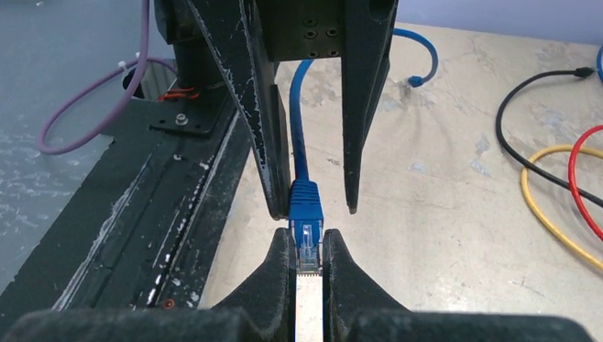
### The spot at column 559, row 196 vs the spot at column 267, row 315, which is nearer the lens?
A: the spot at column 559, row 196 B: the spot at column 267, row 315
B

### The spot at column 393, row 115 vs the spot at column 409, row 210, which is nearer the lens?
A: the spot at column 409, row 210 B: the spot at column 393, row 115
A

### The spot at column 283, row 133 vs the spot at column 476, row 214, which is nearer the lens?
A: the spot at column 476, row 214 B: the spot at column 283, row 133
B

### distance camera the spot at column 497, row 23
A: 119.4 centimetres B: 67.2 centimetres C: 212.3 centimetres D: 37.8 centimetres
B

